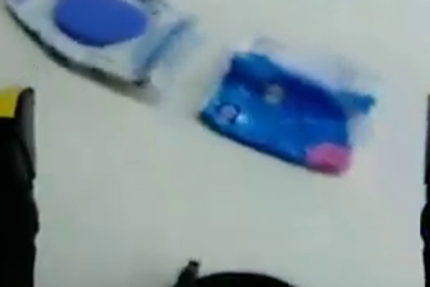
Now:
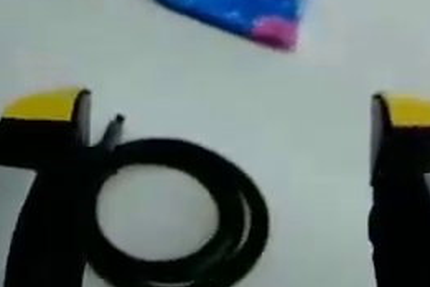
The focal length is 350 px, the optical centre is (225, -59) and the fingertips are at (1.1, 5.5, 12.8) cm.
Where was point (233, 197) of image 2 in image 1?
out of view
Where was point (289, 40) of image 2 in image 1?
[342, 167]
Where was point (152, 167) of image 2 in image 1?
out of view
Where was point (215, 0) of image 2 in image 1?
[268, 127]
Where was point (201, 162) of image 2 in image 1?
out of view
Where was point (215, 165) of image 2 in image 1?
out of view
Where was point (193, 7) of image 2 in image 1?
[246, 135]
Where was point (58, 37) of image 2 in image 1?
[101, 164]
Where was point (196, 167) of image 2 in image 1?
out of view
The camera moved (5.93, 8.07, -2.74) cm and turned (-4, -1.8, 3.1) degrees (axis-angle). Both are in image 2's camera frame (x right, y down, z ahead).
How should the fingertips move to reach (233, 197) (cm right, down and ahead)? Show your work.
In image 1: out of view, so can't triangulate
Depth: about 16.0 cm
Right of the camera: about 0.4 cm
Down from the camera: about 14.5 cm
Offset = (right, down, depth) - fingertips = (0.4, 14.5, 16.0) - (1.1, 5.5, 12.8) = (-0.7, 9.0, 3.2) cm
If I closed now, would that point be between the fingertips? no
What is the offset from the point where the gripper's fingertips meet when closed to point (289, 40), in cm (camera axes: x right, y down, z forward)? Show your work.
In image 1: (342, 167)
Lens distortion: too large to triangulate
Depth: about 25.5 cm
Right of the camera: about 4.8 cm
Down from the camera: about 7.5 cm
Offset = (right, down, depth) - fingertips = (4.8, 7.5, 25.5) - (1.1, 5.5, 12.8) = (3.7, 2.0, 12.7) cm
If I closed now, would that point be between the fingertips? no
